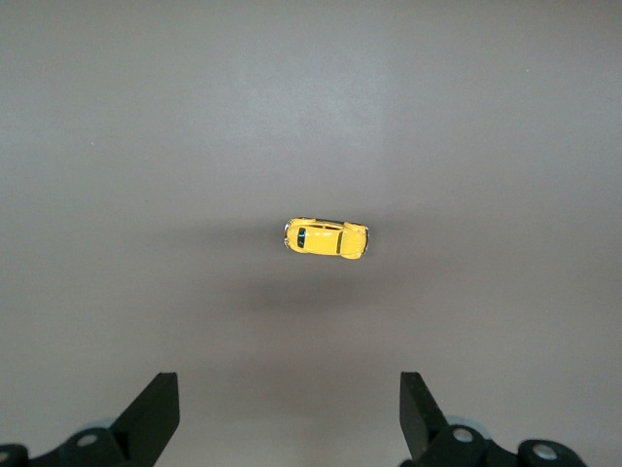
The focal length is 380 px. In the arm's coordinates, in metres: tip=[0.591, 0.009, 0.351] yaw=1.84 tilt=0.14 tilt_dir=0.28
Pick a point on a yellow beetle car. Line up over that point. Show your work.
Yellow beetle car: at (307, 235)
Spot straight below the gripper: (305, 226)
Offset right in the image ≈ 0.003 m
Offset up in the image ≈ -0.011 m
Image right, in the arm's axes = (cos(yaw), sin(yaw)) = (cos(1.84), sin(1.84)) = (-0.266, 0.964)
Image up, in the arm's axes = (-sin(yaw), cos(yaw)) = (-0.964, -0.266)
Move = offset right × image right + offset up × image up = 0.003 × (-0.266, 0.964) + (-0.011) × (-0.964, -0.266) = (0.010, 0.006) m
Goal = tip + move = (0.591, 0.009) + (0.010, 0.006) = (0.601, 0.015) m
Distance to move = √(0.010² + 0.006²) = 0.012 m
Lined up already (within 0.02 m)? 0.012 < 0.02, so yes
